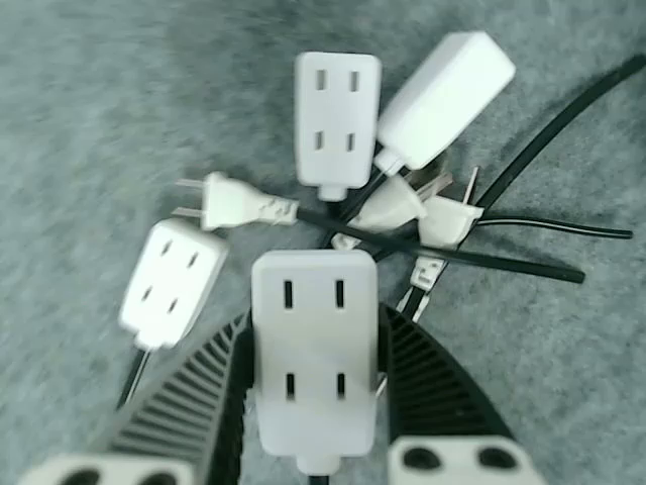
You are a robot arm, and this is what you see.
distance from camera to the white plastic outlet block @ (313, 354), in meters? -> 0.117 meters
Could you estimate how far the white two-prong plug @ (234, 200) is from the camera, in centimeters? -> 19.1 centimeters
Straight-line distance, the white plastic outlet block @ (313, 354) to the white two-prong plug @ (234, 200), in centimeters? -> 9.4 centimeters
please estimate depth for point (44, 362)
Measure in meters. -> 0.231 meters
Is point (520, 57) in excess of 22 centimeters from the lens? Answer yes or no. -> No
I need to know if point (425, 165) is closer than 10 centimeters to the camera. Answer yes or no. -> No
